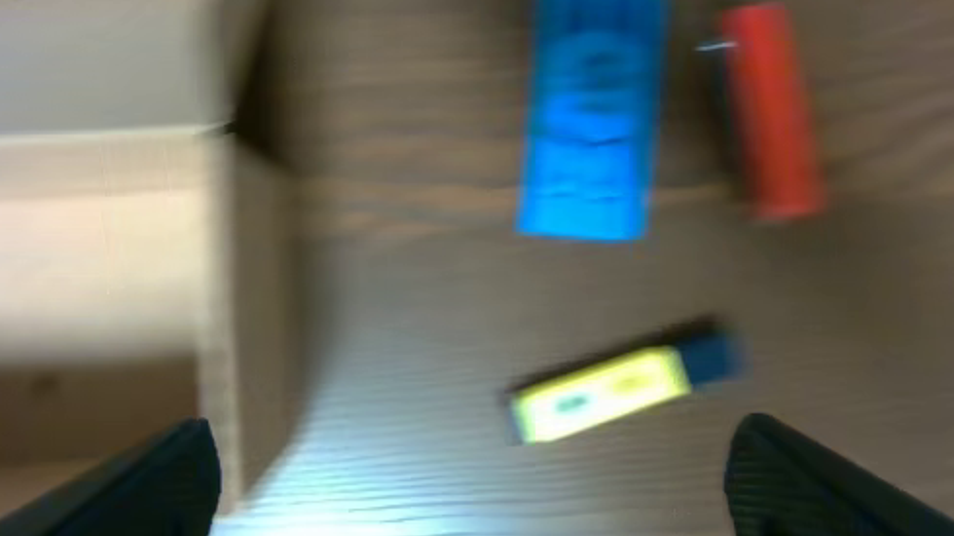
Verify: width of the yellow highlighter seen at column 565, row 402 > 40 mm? No.
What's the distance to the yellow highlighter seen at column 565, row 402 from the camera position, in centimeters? 30.3 cm.
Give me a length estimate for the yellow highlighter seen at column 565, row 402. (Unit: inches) 4.4 in.
